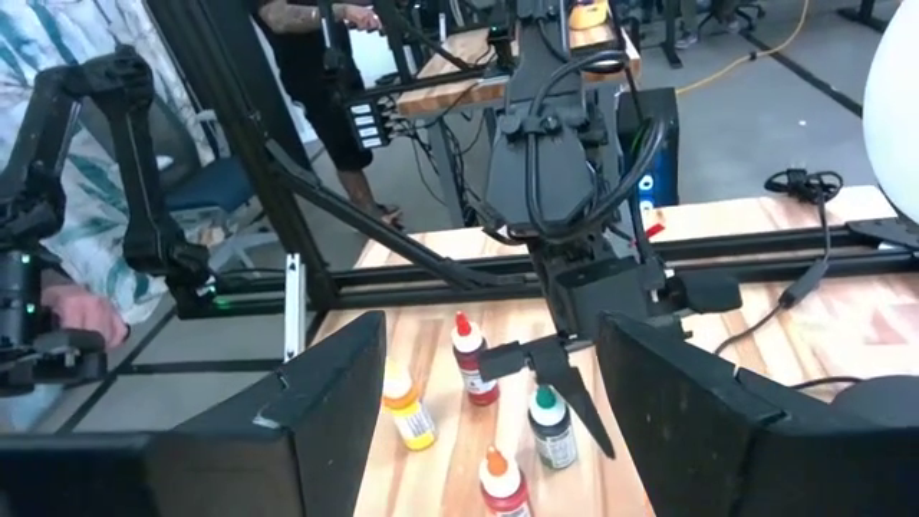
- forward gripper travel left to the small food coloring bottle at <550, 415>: 0.21 meters.
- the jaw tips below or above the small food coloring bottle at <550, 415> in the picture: Above.
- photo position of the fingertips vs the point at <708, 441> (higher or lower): Higher.
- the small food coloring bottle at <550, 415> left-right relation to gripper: Right.
